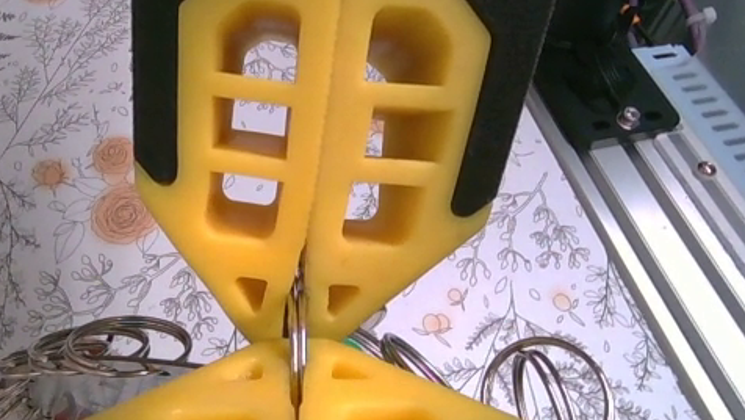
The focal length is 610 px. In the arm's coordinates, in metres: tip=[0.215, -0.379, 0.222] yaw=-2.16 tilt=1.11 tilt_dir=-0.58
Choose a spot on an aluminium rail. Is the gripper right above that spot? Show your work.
Aluminium rail: at (701, 223)
Spot straight below the gripper: below the image
Gap right in the image ≈ 0.224 m
Gap up in the image ≈ 0.141 m
Image right, in the arm's axes = (cos(yaw), sin(yaw)) = (cos(-2.16), sin(-2.16)) = (-0.556, -0.831)
Image up, in the arm's axes = (-sin(yaw), cos(yaw)) = (0.831, -0.556)
Move = gap right · image right + gap up · image up = 0.224 · (-0.556, -0.831) + 0.141 · (0.831, -0.556) = (-0.007, -0.265) m
Goal = tip + move = (0.215, -0.379) + (-0.007, -0.265) = (0.208, -0.644) m
Distance to move = √((-0.007)² + (-0.265)²) = 0.265 m
Lined up (within 0.02 m)? 0.265 ≥ 0.02, so no
